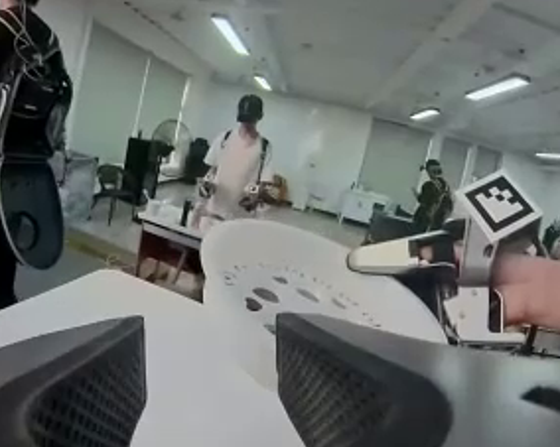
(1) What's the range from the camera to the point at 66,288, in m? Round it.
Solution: Maybe 0.50 m.
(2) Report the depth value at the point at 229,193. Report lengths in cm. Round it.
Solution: Approximately 205 cm.
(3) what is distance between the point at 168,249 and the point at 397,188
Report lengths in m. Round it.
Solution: I get 4.10 m.
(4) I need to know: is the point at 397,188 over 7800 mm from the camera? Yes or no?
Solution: No.
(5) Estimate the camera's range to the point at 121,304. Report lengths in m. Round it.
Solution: It's roughly 0.53 m from the lens.
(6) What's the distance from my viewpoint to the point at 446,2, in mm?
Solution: Close to 2000 mm.
